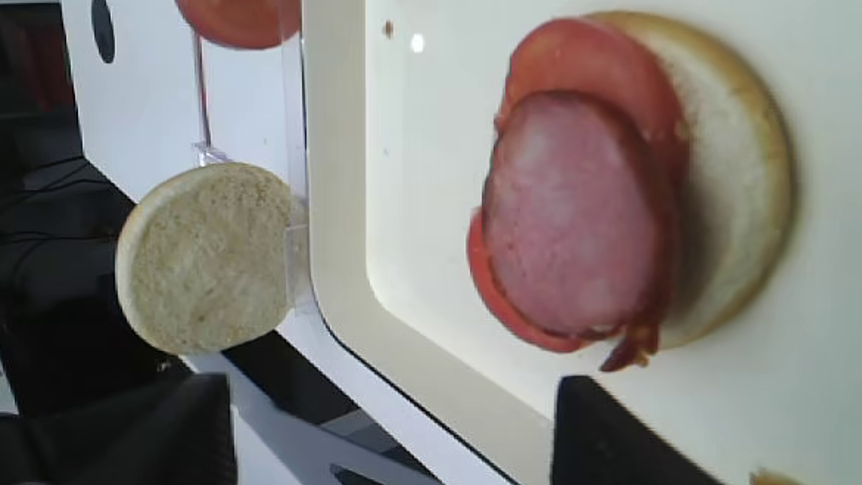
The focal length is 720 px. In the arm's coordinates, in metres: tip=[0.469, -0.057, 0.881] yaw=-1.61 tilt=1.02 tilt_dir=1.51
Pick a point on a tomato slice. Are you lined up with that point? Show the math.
Tomato slice: at (232, 6)
Where the gripper would land if lowered vertically: (734, 303)
Error right in the image: about -0.203 m
Error up in the image: about 0.054 m
Image right, in the arm's axes = (cos(yaw), sin(yaw)) = (cos(-1.61), sin(-1.61)) = (-0.039, -0.999)
Image up, in the arm's axes = (-sin(yaw), cos(yaw)) = (0.999, -0.039)
Move = error right * image right + error up * image up = -0.203 * (-0.039, -0.999) + 0.054 * (0.999, -0.039) = (0.062, 0.201) m
Goal = tip + move = (0.469, -0.057) + (0.062, 0.201) = (0.531, 0.144) m
Length of the move = sqrt(0.062^2 + 0.201^2) = 0.210 m
Lined up (within 0.02 m)? 0.210 >= 0.02, so no
